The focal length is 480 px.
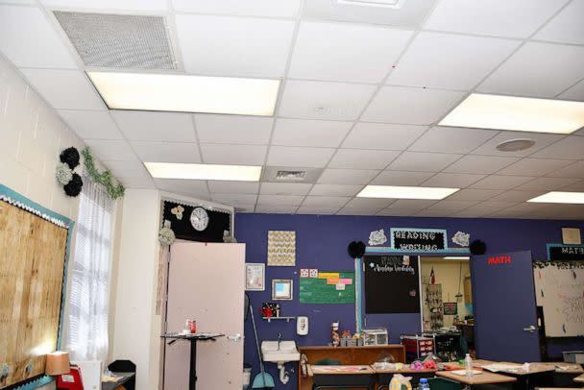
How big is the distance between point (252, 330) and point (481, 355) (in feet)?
12.5

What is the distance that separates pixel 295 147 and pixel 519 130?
212 cm

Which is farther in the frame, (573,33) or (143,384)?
(143,384)

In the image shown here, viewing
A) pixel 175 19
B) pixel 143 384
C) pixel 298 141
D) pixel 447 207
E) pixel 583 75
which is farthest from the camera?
pixel 447 207

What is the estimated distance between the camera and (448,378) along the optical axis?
5094 mm

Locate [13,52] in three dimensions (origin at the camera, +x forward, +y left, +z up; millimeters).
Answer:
(3049, 1760, 903)

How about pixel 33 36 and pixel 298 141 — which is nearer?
pixel 33 36

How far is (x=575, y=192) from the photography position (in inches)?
269

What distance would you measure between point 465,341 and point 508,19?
7.11 metres

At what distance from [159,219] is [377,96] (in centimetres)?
388

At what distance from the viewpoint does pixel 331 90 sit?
11.8 ft

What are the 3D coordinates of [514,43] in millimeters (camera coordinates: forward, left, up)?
(2975, -1373, 934)

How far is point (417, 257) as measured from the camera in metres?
8.48

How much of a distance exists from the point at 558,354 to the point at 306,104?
22.2 feet

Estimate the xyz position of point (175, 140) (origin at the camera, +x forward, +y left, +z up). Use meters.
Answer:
(4.71, 1.14, 0.53)

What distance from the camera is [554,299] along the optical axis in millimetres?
8023

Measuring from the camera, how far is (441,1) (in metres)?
2.55

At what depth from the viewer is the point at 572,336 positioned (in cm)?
792

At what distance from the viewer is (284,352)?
7.35 metres

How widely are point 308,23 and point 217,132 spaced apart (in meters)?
1.94

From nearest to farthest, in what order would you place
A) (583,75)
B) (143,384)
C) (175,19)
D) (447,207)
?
(175,19)
(583,75)
(143,384)
(447,207)

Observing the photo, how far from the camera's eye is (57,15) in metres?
2.71

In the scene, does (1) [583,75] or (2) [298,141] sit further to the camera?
(2) [298,141]
